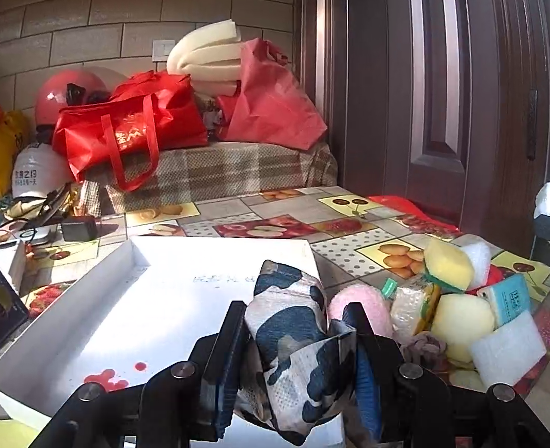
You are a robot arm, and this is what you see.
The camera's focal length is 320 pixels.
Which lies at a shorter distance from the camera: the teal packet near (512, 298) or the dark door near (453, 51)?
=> The teal packet
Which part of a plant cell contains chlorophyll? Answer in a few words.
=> The chloroplasts
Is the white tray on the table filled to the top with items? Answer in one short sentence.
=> No, the white tray looks mostly empty.
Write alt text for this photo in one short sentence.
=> A black gripper works over a table with a fruit-patterned cover, a white tray and a pile of small colourful items.
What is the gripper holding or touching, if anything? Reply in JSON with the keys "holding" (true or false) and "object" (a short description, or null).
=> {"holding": true, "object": "soft bundle with a dark and white pattern"}
